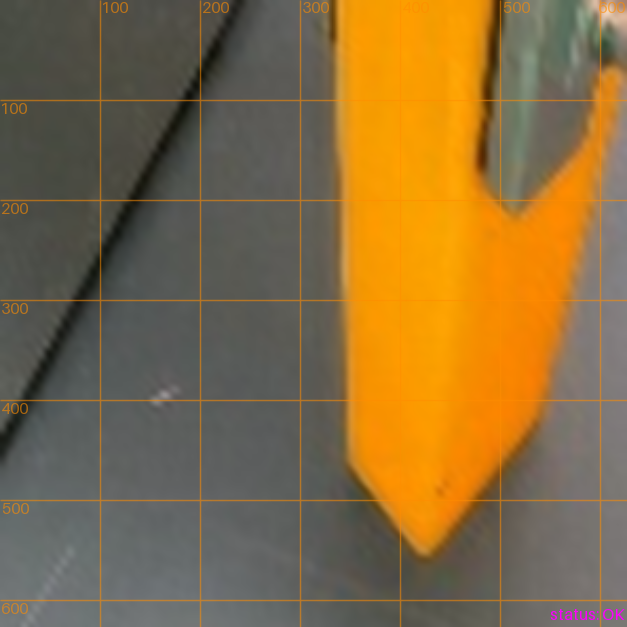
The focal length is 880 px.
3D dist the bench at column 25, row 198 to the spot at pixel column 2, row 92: 2.4 centimetres
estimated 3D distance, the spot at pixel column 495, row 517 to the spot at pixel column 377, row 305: 8.0 centimetres
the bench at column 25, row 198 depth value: 26.4 centimetres
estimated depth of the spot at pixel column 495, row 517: 23.9 centimetres
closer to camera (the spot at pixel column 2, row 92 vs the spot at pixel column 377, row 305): the spot at pixel column 377, row 305
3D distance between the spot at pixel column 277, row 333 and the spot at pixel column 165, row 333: 3.4 centimetres
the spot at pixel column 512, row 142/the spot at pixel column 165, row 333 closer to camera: the spot at pixel column 512, row 142
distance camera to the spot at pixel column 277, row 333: 27.0 centimetres
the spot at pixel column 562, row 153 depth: 13.0 centimetres
